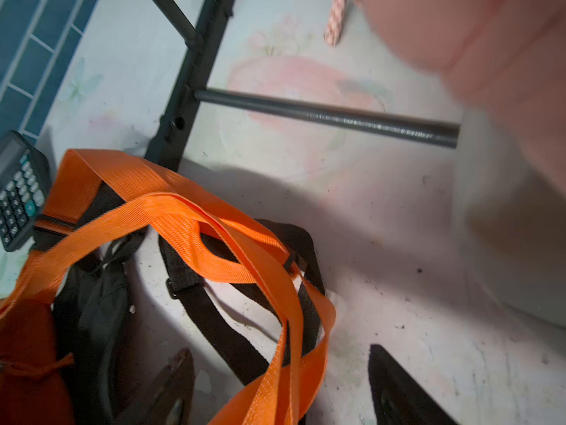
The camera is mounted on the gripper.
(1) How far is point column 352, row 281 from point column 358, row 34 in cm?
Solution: 20.9 centimeters.
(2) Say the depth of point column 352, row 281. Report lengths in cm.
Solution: 18.3 centimeters.
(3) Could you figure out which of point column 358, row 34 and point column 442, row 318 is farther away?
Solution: Point column 358, row 34.
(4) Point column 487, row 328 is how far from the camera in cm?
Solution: 15.0 centimeters.
